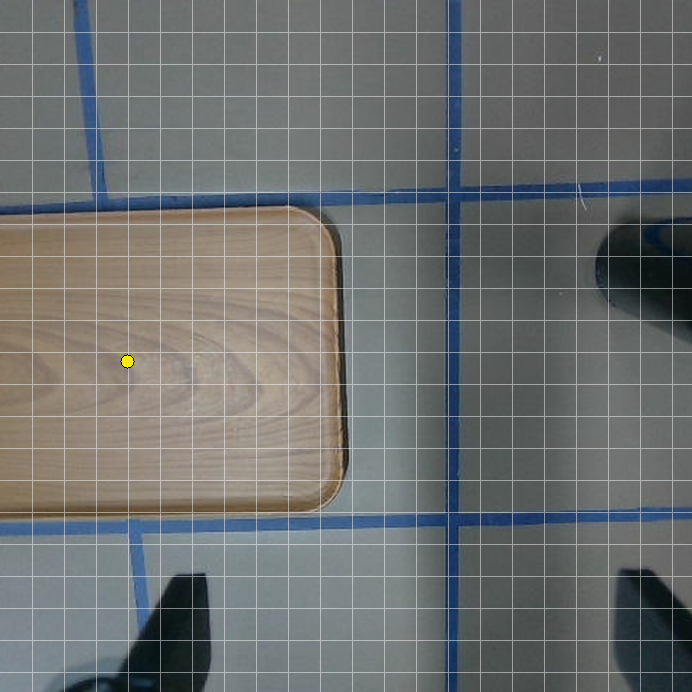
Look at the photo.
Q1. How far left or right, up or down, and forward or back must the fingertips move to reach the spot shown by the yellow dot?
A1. 17.8 centimeters to the left, 1.4 centimeters up, 32.5 centimeters forward

